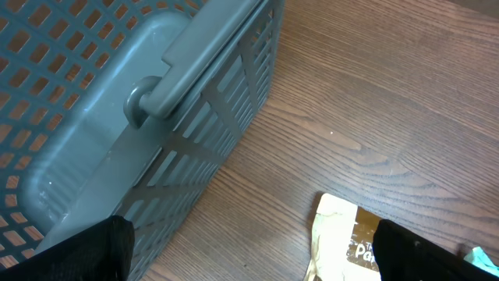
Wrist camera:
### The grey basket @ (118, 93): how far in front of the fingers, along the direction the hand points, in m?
0.307 m

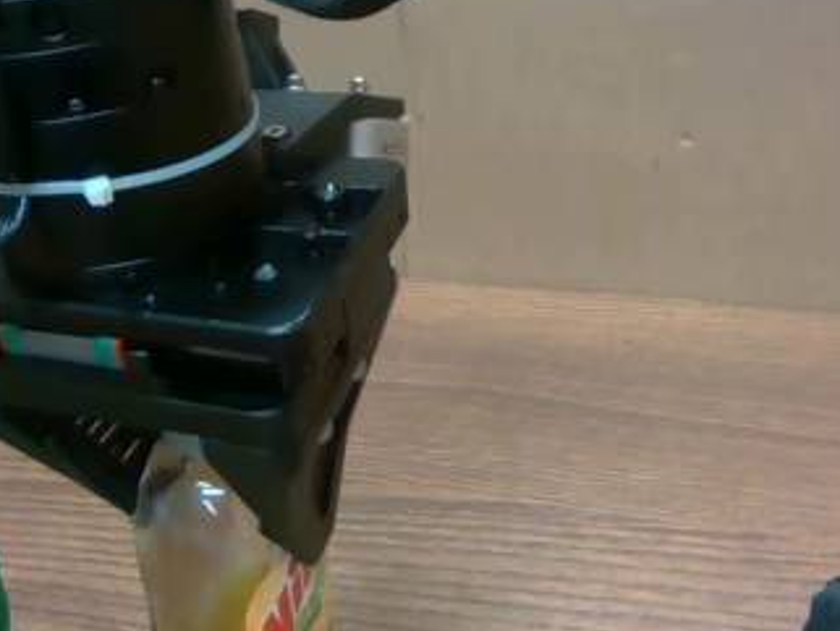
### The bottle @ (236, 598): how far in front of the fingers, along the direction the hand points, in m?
0.095 m

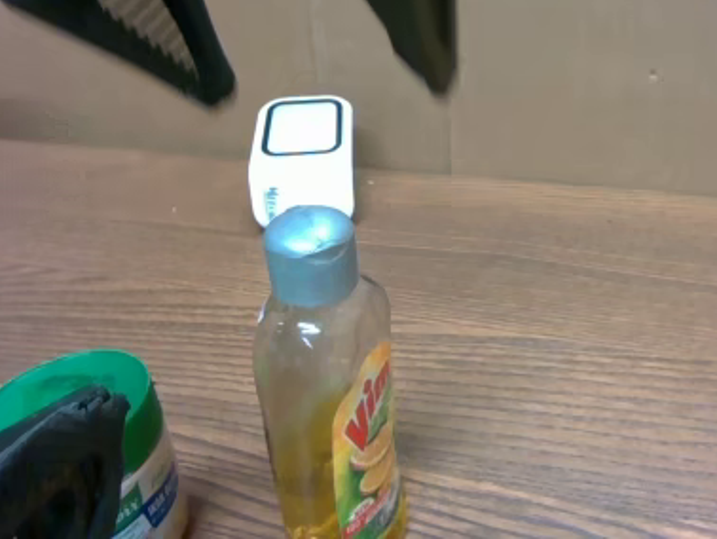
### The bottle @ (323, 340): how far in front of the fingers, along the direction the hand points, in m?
0.099 m

